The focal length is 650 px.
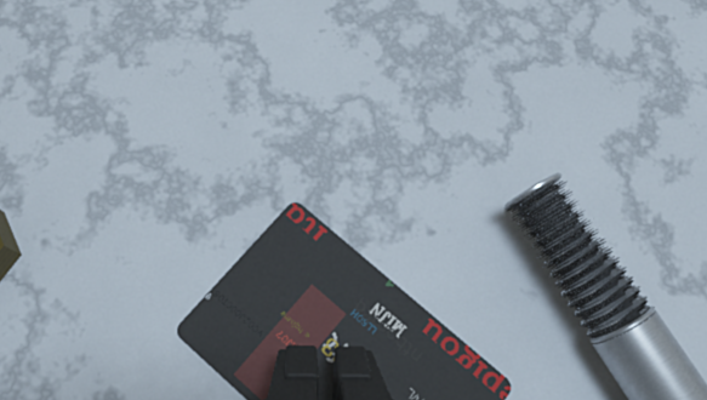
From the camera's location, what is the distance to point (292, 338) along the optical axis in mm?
189

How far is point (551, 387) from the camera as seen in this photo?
19.5 centimetres

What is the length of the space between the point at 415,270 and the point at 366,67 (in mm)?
70

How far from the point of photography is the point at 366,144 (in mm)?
210

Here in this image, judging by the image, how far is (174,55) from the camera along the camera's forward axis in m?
0.212

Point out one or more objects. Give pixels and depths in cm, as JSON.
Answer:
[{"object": "bolt", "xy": [646, 355], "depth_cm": 17.6}, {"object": "card", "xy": [328, 310], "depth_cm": 19.3}]

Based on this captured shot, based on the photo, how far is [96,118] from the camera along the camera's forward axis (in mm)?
202

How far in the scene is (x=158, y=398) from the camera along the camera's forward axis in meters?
0.181

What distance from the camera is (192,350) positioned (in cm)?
18.6

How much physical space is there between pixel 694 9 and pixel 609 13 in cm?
3.2

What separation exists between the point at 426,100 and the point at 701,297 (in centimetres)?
10.6

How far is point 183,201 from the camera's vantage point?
198 mm

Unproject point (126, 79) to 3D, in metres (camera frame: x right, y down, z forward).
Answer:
(-0.074, -0.039, 0.207)

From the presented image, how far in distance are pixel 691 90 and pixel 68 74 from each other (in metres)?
0.210

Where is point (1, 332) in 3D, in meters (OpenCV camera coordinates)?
(-0.101, 0.038, 0.181)
